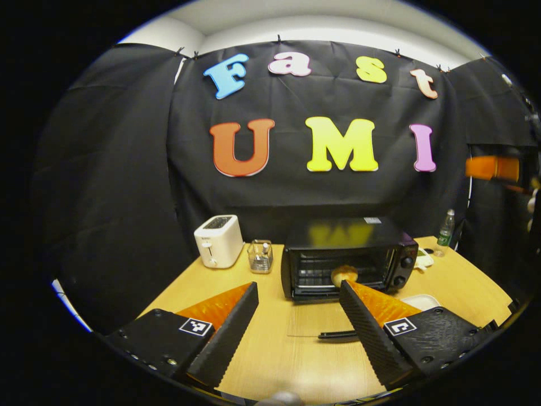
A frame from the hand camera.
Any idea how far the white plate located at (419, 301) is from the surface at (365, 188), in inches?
approx. 22.3 in
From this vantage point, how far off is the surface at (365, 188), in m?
approx. 0.699 m
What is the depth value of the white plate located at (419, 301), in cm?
approx. 26.7 cm
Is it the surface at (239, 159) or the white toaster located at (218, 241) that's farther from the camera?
the surface at (239, 159)
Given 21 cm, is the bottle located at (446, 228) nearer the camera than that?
nope
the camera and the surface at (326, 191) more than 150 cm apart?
nope
